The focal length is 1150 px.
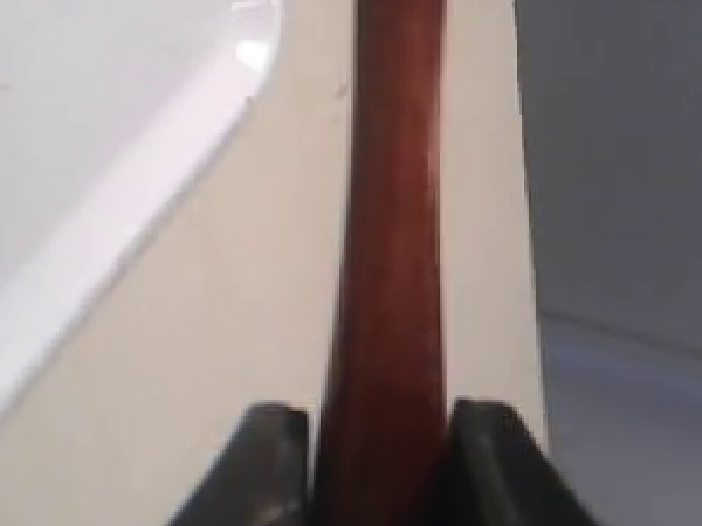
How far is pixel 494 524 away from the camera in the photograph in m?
0.092

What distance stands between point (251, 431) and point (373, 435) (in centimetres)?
1.2

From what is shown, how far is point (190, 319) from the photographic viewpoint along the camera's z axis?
36.1 centimetres

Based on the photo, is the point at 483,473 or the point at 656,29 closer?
the point at 483,473

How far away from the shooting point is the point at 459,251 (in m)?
0.559

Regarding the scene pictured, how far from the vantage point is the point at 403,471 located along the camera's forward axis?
105 mm

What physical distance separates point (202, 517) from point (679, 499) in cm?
112.7

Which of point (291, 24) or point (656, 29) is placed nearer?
point (291, 24)

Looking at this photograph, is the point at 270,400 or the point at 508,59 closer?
the point at 270,400

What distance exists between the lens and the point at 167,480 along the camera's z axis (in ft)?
1.200

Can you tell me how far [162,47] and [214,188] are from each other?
2.17 inches

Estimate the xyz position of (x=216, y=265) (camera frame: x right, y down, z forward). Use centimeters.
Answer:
(-4.3, 0.1, 36.9)

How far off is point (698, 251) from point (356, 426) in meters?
0.902

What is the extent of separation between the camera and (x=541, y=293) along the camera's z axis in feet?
3.524

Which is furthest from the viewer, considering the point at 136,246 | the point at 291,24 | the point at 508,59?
the point at 508,59

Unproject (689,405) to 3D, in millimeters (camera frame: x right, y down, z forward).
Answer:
(311, 131, 1066)

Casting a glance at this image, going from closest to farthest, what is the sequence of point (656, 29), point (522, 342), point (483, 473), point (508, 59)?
point (483, 473) → point (508, 59) → point (522, 342) → point (656, 29)

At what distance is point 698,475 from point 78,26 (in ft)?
3.146

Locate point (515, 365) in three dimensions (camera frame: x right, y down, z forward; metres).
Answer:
(0.095, 0.059, 0.668)

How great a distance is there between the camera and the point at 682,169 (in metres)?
0.918

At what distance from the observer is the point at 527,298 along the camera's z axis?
0.664 meters

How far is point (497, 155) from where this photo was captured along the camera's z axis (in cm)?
58.2

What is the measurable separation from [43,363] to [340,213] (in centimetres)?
16.2
